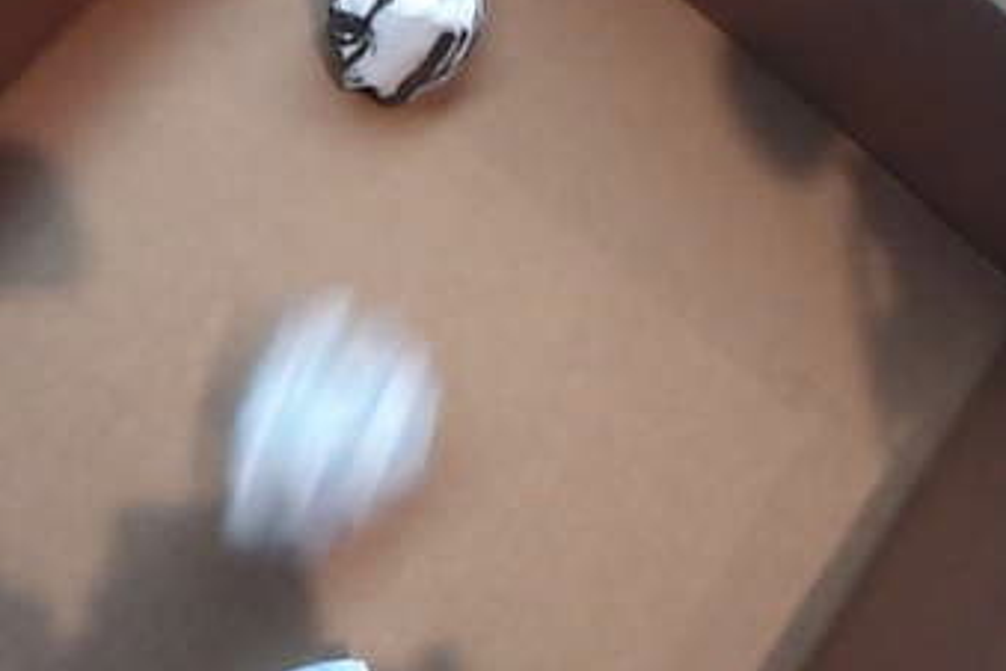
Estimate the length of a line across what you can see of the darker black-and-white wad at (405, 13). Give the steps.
Actual size ≈ 2.8 cm
Endpoints: (324, 13), (485, 13)
Size in pixels = 485 − 324 = 161 px
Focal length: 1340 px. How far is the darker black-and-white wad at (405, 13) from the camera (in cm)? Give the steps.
Distance = focal length × actual size / size in pixels = 1340 × 2.8 / 161 = 23.3 cm
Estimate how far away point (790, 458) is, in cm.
26.3
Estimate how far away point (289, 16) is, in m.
0.252
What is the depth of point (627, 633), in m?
0.250
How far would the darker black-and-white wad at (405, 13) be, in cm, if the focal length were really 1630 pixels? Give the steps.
Distance = focal length × actual size / size in pixels = 1630 × 2.8 / 161 = 28.3 cm
